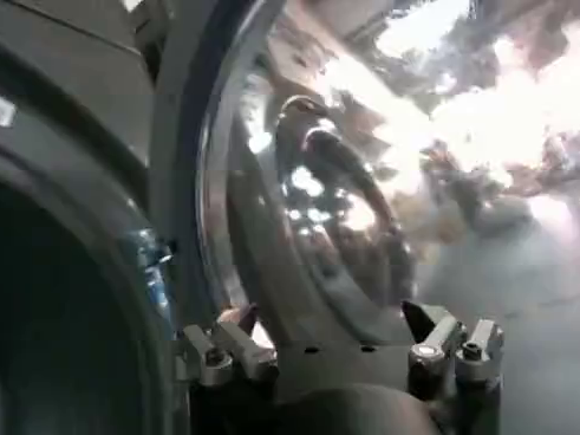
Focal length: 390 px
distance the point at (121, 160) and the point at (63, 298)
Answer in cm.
13.5 cm

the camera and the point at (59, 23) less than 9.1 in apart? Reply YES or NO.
NO

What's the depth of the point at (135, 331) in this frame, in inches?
14.1 in

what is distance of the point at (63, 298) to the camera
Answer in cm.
34.4 cm

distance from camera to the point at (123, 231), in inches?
14.4 in

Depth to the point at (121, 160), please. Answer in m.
0.387 m

